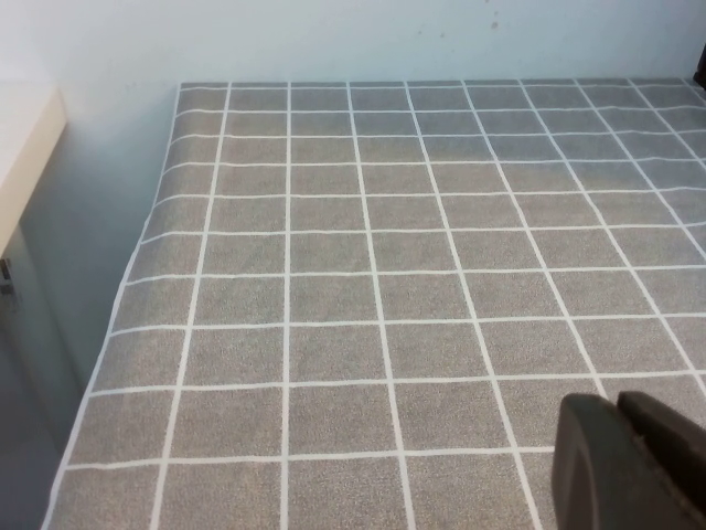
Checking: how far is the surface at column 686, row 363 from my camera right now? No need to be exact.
0.34 m
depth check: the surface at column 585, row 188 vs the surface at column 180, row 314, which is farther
The surface at column 585, row 188
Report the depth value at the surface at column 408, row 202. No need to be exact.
0.44 m
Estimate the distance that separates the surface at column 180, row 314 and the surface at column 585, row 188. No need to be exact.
0.28 m
